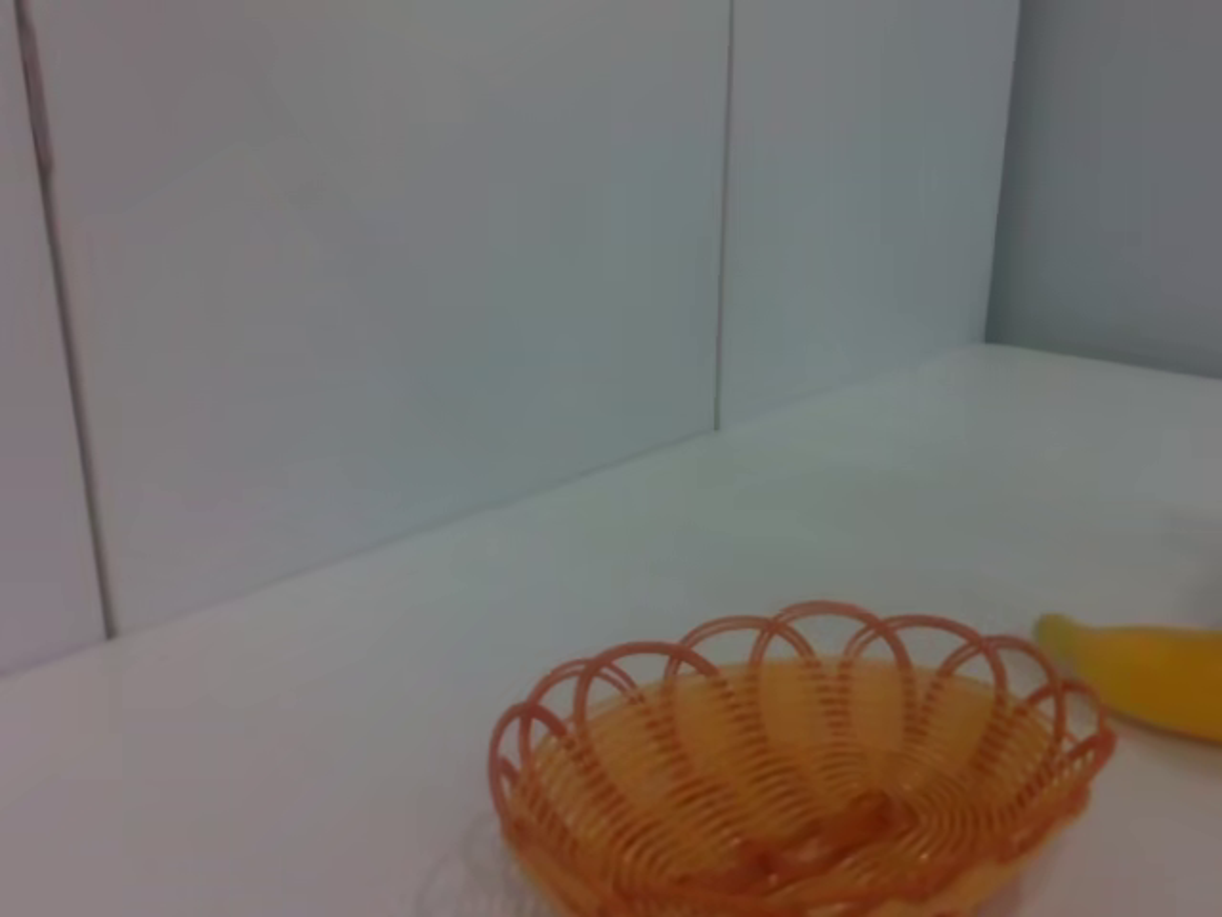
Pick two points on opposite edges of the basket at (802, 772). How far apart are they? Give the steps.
Real size ≈ 16.0 cm
Edges: (487, 759), (1108, 759)
Size in pixels = 1108 - 487 = 621 px
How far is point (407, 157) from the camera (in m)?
0.51
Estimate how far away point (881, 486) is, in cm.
64.5
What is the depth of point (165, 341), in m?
0.45
